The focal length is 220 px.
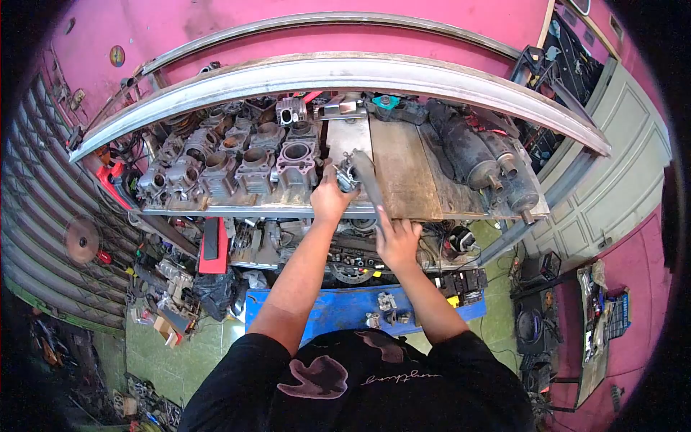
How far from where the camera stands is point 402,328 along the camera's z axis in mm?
895

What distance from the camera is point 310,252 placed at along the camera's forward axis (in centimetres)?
44.9

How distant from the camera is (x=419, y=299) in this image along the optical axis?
1.442 feet

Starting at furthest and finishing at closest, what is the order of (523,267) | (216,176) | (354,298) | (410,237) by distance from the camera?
(523,267), (354,298), (216,176), (410,237)

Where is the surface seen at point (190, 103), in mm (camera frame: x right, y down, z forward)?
(-229, -175, 252)

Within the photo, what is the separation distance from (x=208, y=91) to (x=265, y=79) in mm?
94

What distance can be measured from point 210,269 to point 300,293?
0.89m

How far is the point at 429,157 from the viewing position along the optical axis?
0.66 m

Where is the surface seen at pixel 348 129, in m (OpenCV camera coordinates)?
(0.030, -0.304, 0.727)

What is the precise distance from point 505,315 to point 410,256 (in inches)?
58.07

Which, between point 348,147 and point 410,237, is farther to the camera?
point 348,147

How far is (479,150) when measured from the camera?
486mm

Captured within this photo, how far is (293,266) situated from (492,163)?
1.789 ft

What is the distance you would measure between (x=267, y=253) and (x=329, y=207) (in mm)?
725

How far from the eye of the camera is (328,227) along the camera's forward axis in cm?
49.2

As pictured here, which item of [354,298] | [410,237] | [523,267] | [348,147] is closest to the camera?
[410,237]

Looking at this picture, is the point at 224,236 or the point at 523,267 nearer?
the point at 224,236

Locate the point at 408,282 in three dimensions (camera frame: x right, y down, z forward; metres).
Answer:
(0.156, 0.148, 0.471)

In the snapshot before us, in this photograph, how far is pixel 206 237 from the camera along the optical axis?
41.81 inches

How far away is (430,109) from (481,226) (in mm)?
1343

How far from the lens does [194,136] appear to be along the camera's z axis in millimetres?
592

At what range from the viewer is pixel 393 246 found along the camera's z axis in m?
0.48
